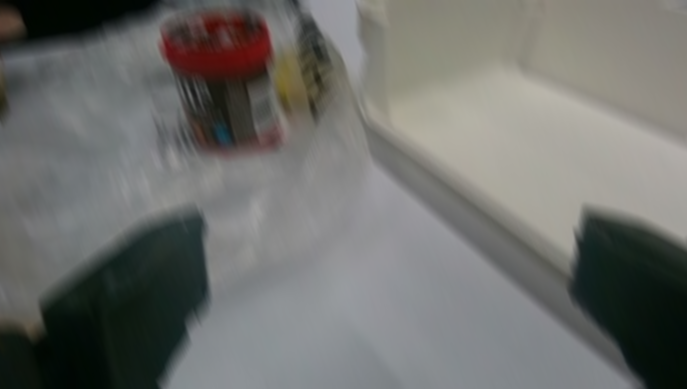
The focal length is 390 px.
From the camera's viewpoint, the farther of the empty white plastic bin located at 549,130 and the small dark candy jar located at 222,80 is the empty white plastic bin.
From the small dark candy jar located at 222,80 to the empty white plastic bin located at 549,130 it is 9 inches.
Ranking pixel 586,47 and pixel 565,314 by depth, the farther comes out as pixel 586,47.
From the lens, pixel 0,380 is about 2 inches away.
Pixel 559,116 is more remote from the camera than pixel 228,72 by 3 inches.
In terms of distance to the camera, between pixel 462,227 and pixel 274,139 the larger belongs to pixel 274,139.
